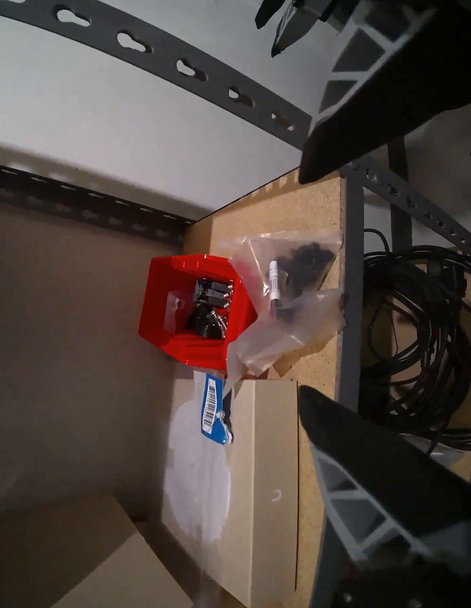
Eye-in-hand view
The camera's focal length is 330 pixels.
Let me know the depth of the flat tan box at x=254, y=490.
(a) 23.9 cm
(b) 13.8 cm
a
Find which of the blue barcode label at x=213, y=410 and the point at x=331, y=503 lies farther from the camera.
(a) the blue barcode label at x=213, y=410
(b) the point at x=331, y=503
a
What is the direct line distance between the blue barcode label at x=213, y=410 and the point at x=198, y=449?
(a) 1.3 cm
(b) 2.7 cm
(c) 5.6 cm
c
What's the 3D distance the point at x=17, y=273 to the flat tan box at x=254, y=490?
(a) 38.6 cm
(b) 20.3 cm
a
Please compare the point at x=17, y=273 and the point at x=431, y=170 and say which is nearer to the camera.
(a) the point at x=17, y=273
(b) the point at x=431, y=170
a
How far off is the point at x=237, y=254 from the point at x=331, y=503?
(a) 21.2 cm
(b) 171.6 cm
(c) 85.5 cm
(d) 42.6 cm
a
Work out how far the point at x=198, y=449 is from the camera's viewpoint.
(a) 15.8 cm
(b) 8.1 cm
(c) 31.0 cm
c
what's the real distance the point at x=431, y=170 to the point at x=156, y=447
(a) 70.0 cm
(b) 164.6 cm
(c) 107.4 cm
c
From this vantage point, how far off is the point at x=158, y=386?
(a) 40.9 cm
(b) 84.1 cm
a
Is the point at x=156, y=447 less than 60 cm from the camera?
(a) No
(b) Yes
b
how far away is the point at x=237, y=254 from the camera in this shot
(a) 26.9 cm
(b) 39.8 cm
a
